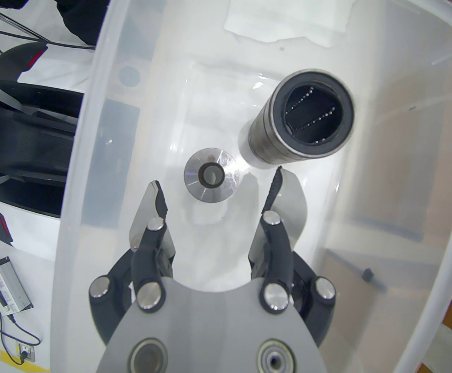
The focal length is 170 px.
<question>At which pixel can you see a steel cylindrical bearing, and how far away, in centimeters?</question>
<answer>(302, 121), 12.2 centimetres</answer>
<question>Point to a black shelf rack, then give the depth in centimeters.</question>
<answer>can't see any black shelf rack</answer>
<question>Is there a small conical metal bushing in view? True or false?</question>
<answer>true</answer>
